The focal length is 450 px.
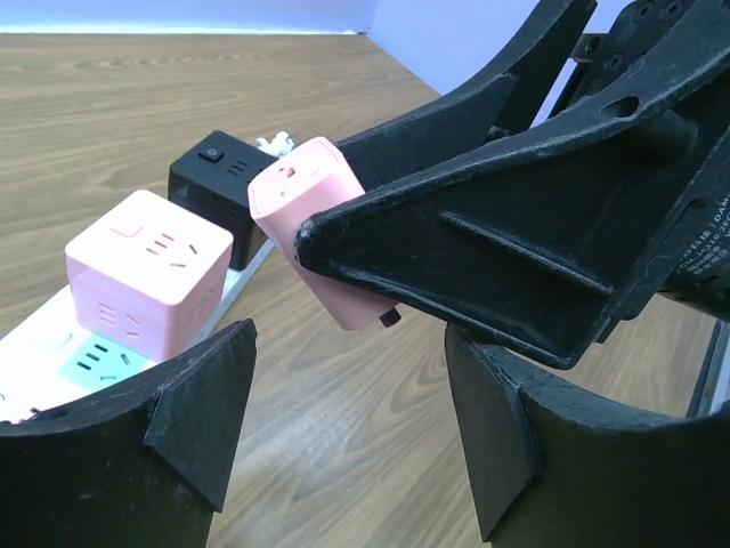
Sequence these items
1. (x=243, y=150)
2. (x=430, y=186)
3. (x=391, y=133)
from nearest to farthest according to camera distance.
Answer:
1. (x=430, y=186)
2. (x=391, y=133)
3. (x=243, y=150)

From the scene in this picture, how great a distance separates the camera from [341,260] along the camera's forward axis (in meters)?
0.107

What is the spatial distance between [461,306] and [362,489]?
0.195 metres

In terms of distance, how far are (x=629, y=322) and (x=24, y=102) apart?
2.055ft

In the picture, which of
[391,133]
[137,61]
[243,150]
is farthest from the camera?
[137,61]

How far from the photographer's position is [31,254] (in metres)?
0.292

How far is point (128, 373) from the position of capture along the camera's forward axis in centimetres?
23.6

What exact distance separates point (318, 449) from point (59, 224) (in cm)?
24.1

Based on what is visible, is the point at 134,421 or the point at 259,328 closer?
the point at 134,421

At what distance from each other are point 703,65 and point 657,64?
10mm

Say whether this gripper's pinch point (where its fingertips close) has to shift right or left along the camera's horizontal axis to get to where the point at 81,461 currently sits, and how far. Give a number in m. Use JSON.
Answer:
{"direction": "left", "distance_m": 0.033}

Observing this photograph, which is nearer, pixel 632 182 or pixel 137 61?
pixel 632 182

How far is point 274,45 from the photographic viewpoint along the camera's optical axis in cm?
62.9

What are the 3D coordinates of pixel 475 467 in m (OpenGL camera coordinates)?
(0.027, -0.048, -0.114)

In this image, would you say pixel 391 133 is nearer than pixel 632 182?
No

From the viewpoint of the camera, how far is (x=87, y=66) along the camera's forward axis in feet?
1.456

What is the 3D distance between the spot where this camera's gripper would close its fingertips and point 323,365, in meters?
0.175

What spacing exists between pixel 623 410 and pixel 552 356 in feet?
0.155

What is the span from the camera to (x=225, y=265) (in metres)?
0.251

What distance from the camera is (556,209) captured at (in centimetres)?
11.1

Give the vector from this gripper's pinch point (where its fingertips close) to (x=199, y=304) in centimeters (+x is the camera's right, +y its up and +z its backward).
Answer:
(-8.4, 0.3, -8.8)

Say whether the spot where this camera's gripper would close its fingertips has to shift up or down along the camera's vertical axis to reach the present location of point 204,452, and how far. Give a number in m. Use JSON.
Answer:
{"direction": "down", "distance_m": 0.024}

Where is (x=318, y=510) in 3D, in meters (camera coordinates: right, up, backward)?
(-0.028, -0.132, -0.253)

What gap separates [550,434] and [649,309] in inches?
21.56

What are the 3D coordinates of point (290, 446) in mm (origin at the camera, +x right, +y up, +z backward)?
(-48, -102, -272)

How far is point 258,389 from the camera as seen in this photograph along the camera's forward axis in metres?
0.288

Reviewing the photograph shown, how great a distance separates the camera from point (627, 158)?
107mm
